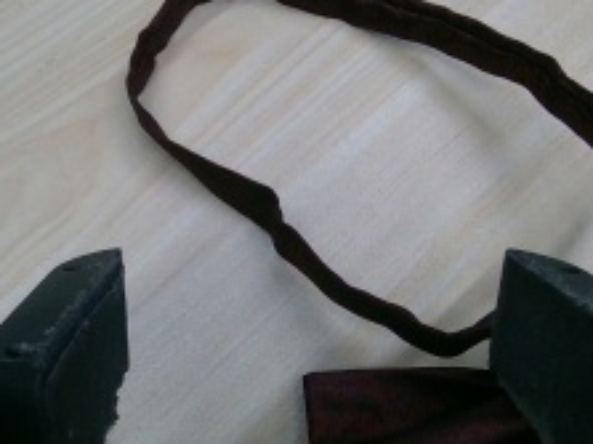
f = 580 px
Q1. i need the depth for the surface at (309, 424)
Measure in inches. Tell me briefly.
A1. About 5.4 inches.

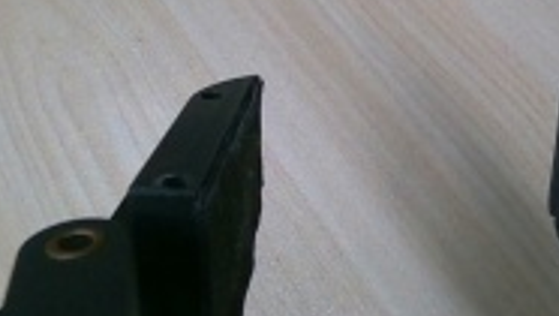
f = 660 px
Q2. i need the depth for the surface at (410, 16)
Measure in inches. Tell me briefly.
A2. About 6.1 inches.

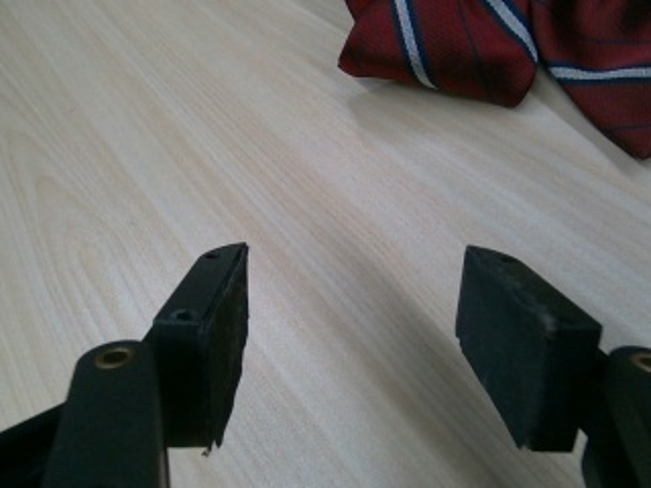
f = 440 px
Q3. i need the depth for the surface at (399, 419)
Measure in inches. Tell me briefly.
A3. About 5.3 inches.

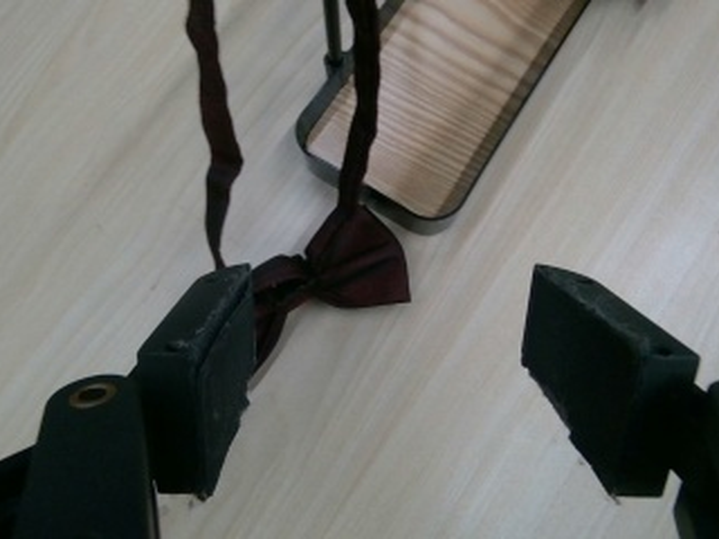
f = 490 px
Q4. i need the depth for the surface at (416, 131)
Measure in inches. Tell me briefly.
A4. About 11.0 inches.

